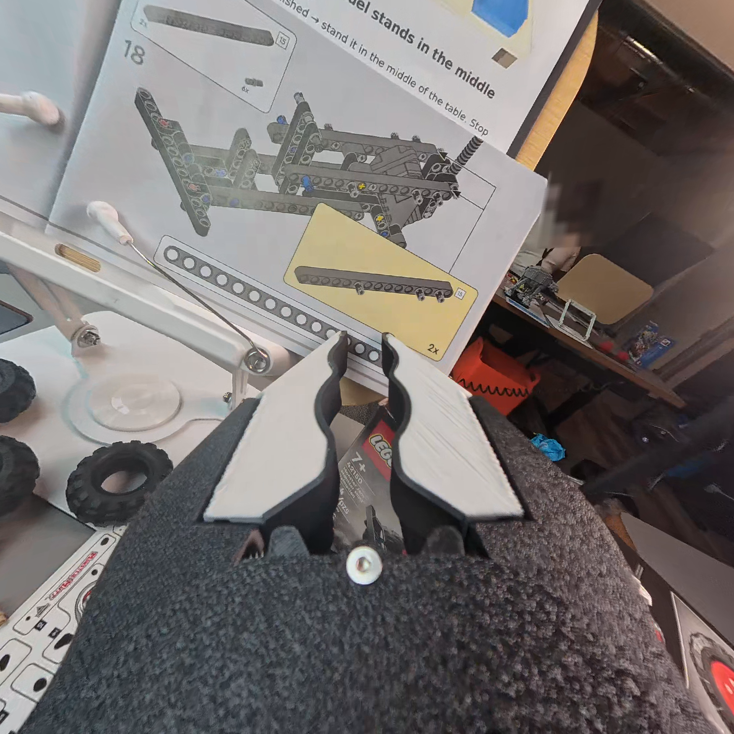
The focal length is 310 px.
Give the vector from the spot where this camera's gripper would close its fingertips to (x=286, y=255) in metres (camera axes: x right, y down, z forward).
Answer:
(-0.038, -0.037, -0.009)

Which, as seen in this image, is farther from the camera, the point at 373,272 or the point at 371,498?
the point at 371,498

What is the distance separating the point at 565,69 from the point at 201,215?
17.5cm

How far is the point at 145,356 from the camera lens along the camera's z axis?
299 mm

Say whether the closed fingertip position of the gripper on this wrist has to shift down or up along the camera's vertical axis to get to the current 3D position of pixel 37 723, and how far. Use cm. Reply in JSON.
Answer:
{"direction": "down", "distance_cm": 6.0}

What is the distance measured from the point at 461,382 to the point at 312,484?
72.65 inches

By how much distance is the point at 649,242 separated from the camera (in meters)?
1.22

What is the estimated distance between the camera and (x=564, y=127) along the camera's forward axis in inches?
108.87

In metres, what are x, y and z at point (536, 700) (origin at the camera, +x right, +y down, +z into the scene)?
(0.021, 0.042, 0.039)

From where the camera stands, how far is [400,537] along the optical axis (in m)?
0.20

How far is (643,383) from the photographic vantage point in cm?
146.4

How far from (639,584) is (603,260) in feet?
5.11

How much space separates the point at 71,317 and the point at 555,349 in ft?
5.70

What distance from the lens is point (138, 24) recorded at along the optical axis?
0.401 feet

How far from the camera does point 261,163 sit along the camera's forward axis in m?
0.14

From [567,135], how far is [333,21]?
3.82 meters

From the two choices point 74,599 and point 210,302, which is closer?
point 210,302

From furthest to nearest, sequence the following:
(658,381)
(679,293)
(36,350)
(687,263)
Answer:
(679,293)
(658,381)
(687,263)
(36,350)

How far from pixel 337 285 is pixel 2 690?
0.809ft

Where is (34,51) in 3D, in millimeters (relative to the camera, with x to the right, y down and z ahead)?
(-131, -125, 122)

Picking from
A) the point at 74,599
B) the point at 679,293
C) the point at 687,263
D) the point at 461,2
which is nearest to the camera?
the point at 461,2

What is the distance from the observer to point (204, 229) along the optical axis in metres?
0.14

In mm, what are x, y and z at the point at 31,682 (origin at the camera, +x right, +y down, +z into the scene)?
(-162, 153, 149)

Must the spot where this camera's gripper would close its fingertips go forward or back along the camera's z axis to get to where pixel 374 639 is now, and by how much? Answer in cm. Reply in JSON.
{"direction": "back", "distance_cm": 10.9}

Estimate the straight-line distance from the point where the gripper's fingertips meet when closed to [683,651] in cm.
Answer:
22.4

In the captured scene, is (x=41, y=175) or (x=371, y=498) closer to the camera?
(x=41, y=175)

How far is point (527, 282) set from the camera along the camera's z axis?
1407 millimetres
